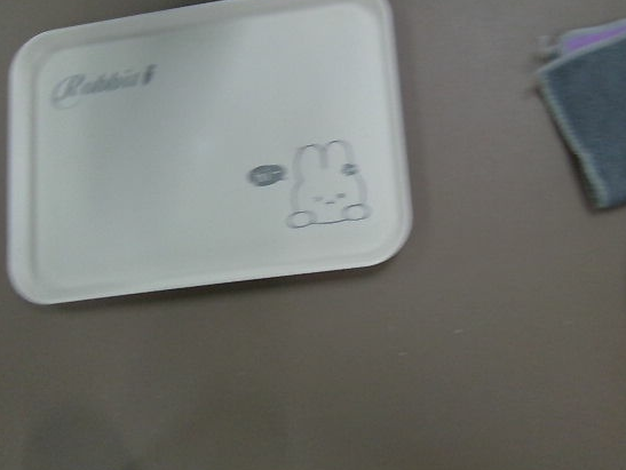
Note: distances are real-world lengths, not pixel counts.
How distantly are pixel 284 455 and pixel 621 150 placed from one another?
31.9 centimetres

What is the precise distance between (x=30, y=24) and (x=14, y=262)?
0.205 m

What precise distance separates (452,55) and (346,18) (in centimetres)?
8.8

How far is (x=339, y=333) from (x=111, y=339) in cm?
17.4

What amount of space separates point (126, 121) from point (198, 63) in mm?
74

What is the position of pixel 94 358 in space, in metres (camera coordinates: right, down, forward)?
(-0.166, 0.094, 0.404)

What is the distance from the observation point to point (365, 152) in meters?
0.397

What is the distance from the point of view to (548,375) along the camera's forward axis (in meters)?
0.357

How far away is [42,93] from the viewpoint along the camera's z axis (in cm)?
44.2

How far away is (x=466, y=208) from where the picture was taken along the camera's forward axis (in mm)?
382

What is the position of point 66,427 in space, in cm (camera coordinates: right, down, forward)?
(-18.4, 14.4, 39.9)

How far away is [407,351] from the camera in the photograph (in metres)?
0.372

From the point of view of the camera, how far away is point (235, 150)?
16.25 inches

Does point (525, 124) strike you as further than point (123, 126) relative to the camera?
No

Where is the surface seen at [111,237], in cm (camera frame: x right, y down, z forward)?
(-15.7, 0.2, 41.6)

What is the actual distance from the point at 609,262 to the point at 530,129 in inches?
4.30

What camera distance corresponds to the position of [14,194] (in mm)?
428

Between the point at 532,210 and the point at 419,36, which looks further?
the point at 419,36

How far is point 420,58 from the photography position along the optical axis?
404 mm

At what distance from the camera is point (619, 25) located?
0.378 meters
